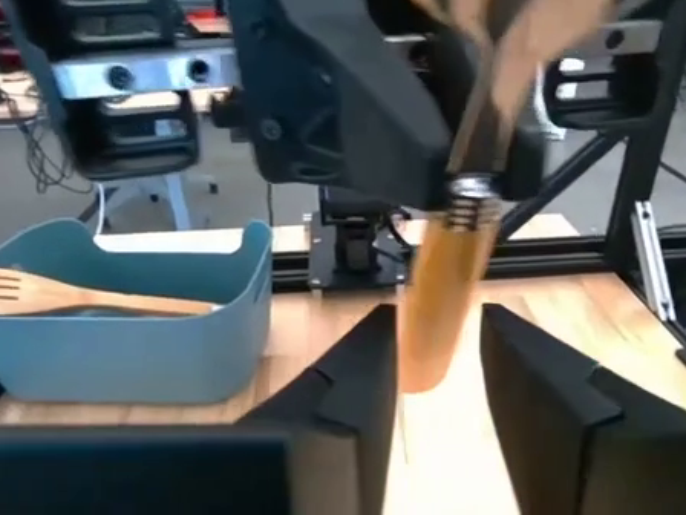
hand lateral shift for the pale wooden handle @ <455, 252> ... right: 0.001 m
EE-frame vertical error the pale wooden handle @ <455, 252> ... up: 0.022 m
